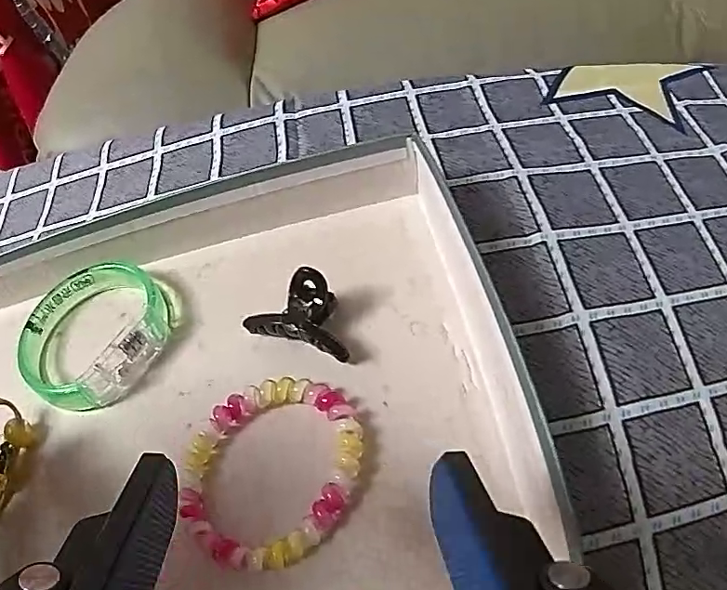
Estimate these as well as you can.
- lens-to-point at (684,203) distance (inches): 9.6
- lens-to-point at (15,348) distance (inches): 9.6
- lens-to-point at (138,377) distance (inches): 8.7
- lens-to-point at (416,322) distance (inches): 8.8
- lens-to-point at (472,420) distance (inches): 7.7
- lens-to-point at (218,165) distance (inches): 12.3
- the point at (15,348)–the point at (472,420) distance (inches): 8.5
